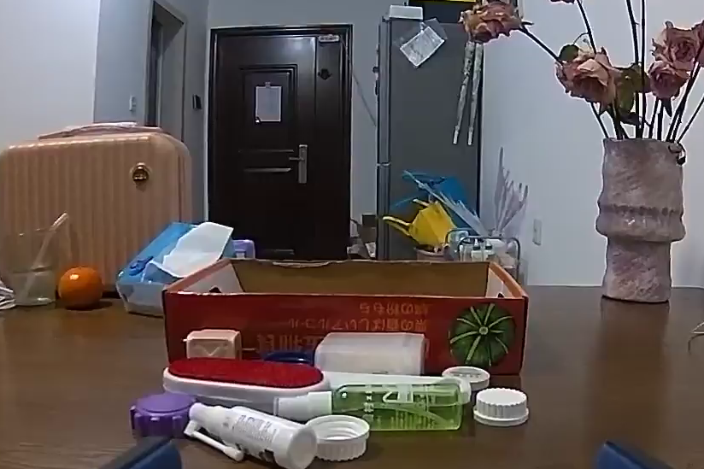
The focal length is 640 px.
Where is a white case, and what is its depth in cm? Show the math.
Location: (372, 353)
Edge pixels: (314, 352), (424, 354)
Apparent size = sqrt((424 - 314)^2 + (354 - 352)^2) = 110 px
True size: about 8.4 cm
Distance from the camera = focal length * true size / apparent size = 640 * 8.4 / 110 = 48.9 cm
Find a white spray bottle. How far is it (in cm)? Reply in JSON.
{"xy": [257, 434], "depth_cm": 36.3}
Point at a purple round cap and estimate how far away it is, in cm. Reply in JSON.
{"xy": [163, 414], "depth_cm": 39.9}
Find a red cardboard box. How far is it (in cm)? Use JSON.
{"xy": [347, 314], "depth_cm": 53.7}
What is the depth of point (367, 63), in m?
4.695
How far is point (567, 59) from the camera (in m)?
0.783
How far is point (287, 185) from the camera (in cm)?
483.7
